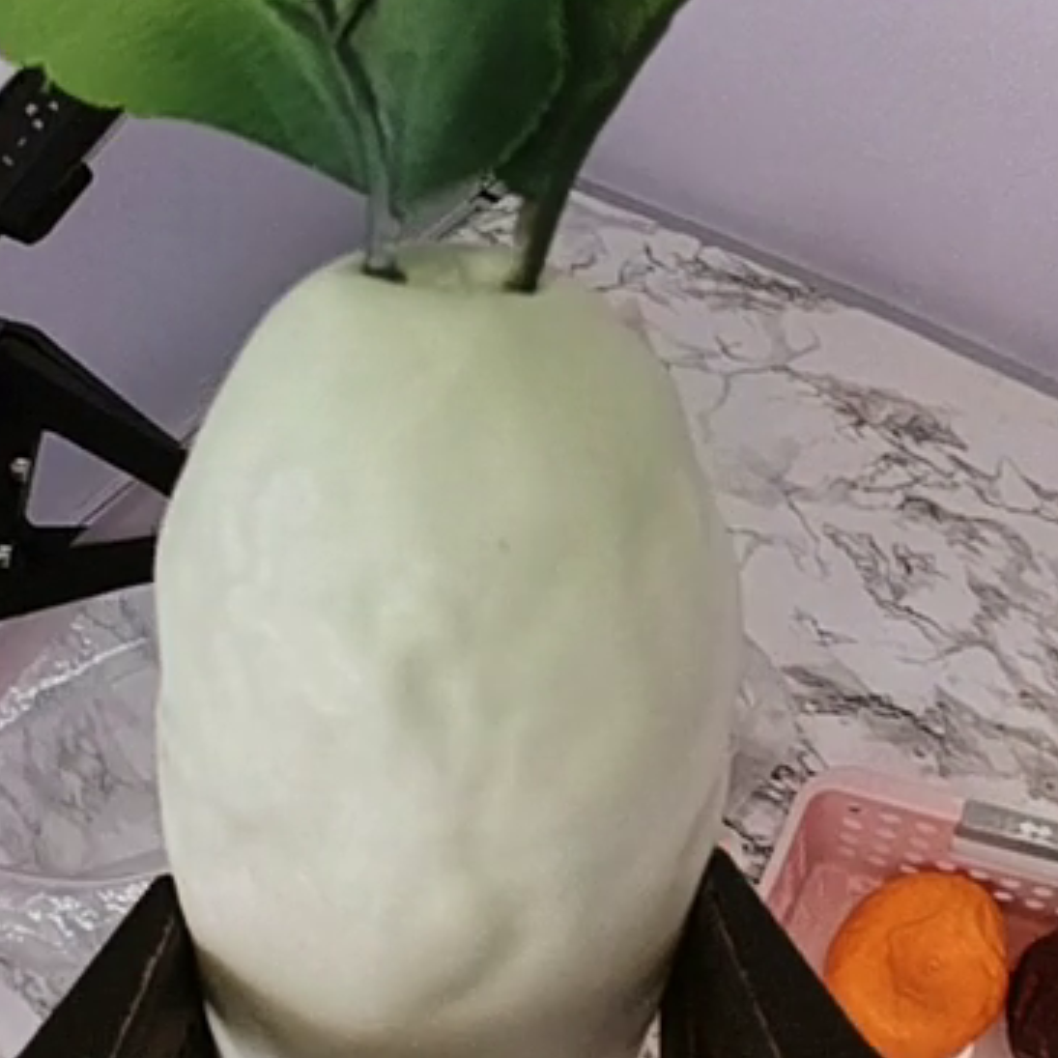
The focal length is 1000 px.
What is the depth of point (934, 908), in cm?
31.5
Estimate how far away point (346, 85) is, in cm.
7.1
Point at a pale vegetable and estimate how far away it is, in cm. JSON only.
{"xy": [450, 581], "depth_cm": 6.5}
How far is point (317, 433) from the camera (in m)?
0.07
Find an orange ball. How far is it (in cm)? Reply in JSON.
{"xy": [914, 969], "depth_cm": 30.3}
